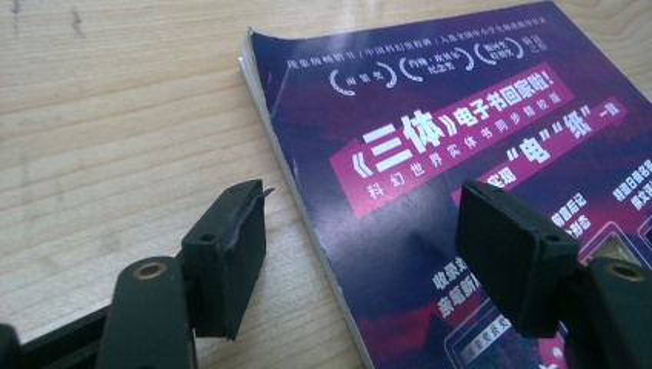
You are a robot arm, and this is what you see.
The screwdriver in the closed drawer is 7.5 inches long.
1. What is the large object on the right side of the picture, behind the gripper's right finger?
It is a paperback with a dark blue and pink front and Chinese text.
2. how far between the spot at pixel (105, 109) and the spot at pixel (305, 283)
Roughly 9.9 cm.
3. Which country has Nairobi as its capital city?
Kenya.
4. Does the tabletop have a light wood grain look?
Yes, it does.
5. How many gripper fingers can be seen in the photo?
Two.
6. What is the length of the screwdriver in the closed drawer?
7.5 inches.
7. I'm wondering how far the spot at pixel (454, 28) is from the book at (462, 116).
Roughly 5.6 cm.
